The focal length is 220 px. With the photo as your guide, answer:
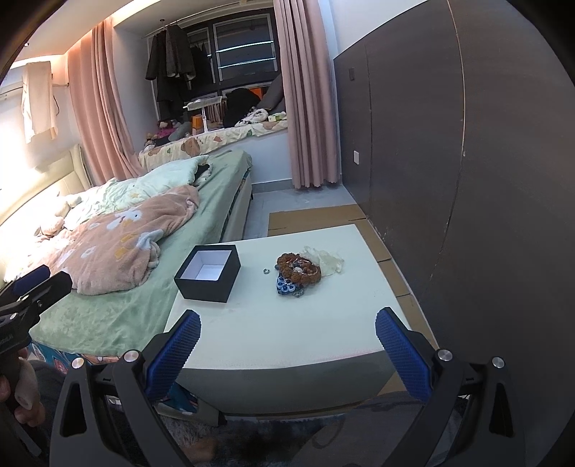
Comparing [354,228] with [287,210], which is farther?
[287,210]

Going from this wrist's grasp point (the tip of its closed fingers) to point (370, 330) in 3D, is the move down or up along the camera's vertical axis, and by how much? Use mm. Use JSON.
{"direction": "down", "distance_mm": 101}

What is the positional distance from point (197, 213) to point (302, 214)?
934mm

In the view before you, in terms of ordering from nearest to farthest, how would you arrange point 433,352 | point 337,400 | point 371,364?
point 433,352, point 371,364, point 337,400

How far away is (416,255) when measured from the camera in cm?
86.1

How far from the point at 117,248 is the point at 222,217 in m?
0.49

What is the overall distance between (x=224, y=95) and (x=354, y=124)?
187.4 cm

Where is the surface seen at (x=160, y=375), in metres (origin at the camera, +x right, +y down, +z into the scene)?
(-0.049, 0.050, 0.064)

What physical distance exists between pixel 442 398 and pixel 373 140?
1339 millimetres

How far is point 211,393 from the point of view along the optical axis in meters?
0.37

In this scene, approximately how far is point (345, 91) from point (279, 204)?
3.565 ft

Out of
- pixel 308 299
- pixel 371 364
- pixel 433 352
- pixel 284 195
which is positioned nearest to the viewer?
pixel 433 352

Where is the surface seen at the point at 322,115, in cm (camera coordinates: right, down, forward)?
(28.7, -107.9, 157.7)

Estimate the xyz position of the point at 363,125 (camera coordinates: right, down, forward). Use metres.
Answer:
(0.487, -0.770, 1.195)

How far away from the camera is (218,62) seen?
1.98 meters

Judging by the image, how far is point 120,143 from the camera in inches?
60.56

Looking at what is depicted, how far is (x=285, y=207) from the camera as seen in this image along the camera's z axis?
1753 mm

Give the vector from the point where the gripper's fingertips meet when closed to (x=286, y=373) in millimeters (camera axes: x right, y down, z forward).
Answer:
(-3, 164, 177)

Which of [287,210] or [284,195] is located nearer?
[287,210]

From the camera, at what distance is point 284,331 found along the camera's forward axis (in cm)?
35.2

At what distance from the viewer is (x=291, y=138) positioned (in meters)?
1.66

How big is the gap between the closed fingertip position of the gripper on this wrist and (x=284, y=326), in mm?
253

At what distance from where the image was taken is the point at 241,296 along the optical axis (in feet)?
1.41

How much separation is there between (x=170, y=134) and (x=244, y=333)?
2.69 meters

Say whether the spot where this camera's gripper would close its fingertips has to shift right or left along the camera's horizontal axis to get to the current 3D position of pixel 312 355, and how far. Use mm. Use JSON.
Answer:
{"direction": "right", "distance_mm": 37}

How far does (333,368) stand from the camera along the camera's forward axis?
0.31m

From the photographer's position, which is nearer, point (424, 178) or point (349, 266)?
point (349, 266)
